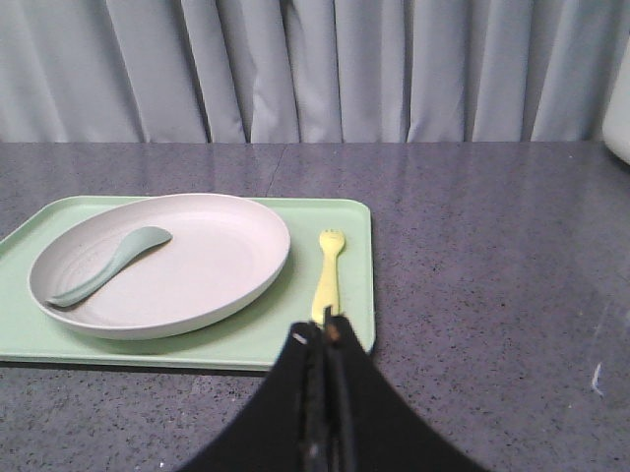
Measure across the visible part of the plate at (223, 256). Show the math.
Real size ≈ 21.7 cm
Edges: (34, 298), (289, 235)
Size in pixels = √((289 − 34)² + (298 − 235)²) = 263 px
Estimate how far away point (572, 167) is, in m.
0.663
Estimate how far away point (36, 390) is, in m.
0.342
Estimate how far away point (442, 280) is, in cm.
44.1
